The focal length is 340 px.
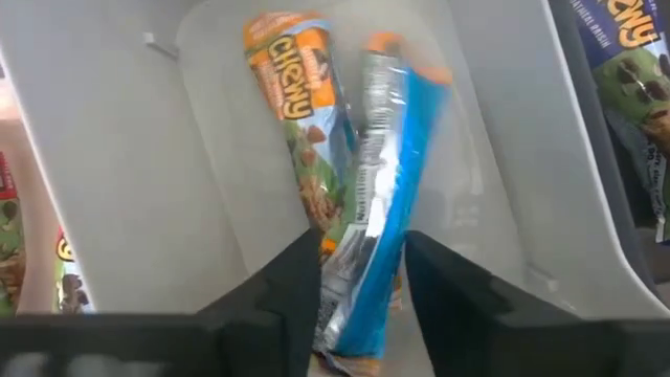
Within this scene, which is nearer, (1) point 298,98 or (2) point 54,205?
(2) point 54,205

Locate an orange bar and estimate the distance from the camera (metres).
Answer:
(298, 115), 0.130 metres

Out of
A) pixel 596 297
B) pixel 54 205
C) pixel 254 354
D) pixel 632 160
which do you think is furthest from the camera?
pixel 632 160

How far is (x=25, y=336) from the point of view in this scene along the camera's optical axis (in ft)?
0.113

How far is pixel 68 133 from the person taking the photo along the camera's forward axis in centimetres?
8.8

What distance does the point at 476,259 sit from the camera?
0.490 ft

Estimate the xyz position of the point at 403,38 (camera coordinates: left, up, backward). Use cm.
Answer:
(-3.1, 6.6, -14.8)

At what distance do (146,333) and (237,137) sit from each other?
5.17 inches

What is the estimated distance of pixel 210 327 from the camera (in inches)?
1.37

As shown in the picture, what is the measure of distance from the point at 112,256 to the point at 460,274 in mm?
87

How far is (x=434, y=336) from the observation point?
0.272ft

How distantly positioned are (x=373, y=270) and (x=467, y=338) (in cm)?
3.6

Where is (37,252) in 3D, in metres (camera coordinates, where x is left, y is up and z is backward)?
(0.139, -0.030, -0.159)

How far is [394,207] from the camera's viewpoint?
102 mm

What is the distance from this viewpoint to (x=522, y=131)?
12.4 centimetres

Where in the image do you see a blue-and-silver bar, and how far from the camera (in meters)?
[382, 199], 0.102 meters

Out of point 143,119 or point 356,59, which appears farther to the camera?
point 356,59

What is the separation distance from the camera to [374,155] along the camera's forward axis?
105 mm

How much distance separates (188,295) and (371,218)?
6.6 centimetres
